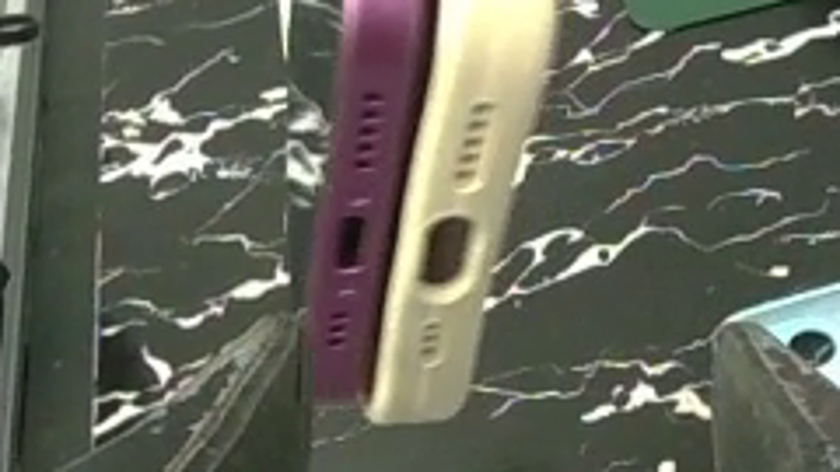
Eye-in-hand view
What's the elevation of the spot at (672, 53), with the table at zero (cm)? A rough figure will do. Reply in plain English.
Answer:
It's 0cm up.
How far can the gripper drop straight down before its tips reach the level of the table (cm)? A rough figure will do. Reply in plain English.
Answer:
The tips are 27cm up.
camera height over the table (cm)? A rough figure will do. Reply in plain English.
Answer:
It's 39cm up.
